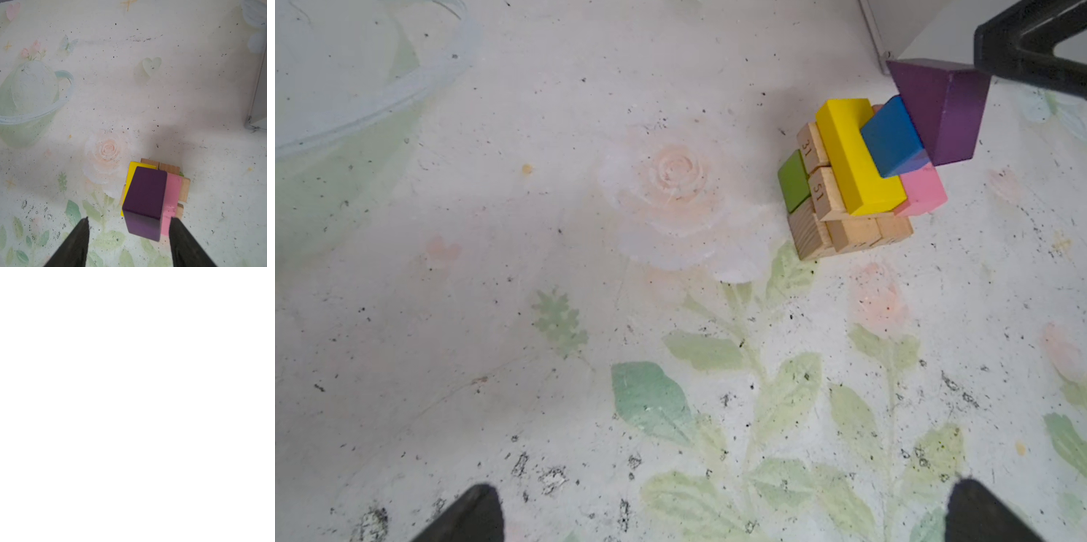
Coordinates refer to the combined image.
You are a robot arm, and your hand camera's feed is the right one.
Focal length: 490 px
How far is the blue block at column 894, row 137 from the end effector fingertips? A rough figure will do. Something like 20 centimetres.
Work out how far the gripper fingertips are from the long yellow block at column 855, row 160. A rough figure will do. It's 20 centimetres.
Does the TCP fall short of the short green block at column 794, row 181 after 9.6 centimetres along its heading? yes
Figure out whether the short green block at column 794, row 181 lies left or right of the hand. Right, judging by the image.
Operator check: the pink block at column 924, row 191 left or right of TCP? right
